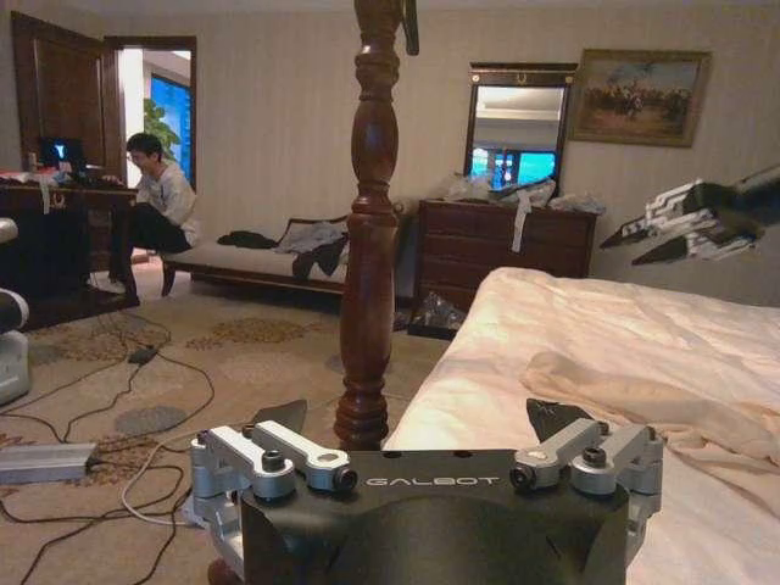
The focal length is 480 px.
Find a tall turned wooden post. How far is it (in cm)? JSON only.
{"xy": [369, 301], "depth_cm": 84.6}
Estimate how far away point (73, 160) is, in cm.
283.6
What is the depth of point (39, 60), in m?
3.782
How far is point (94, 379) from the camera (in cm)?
208.1
